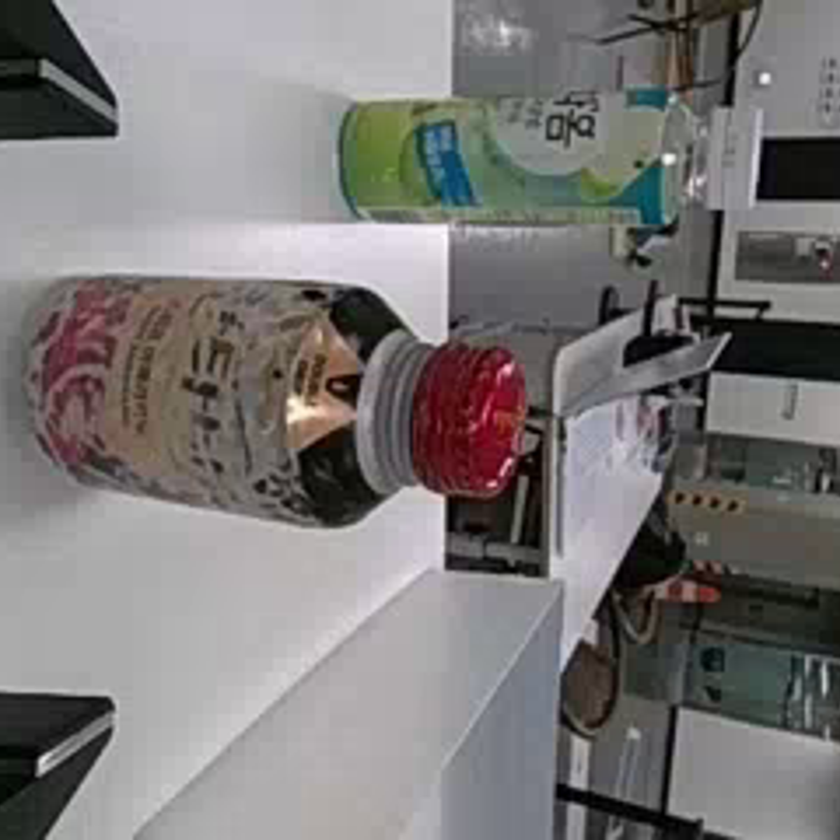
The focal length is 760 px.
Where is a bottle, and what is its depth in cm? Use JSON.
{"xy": [250, 397], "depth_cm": 17.2}
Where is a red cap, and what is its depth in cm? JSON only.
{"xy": [470, 407], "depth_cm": 17.3}
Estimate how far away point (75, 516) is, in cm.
22.7
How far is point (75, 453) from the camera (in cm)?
19.7
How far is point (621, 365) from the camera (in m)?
1.59
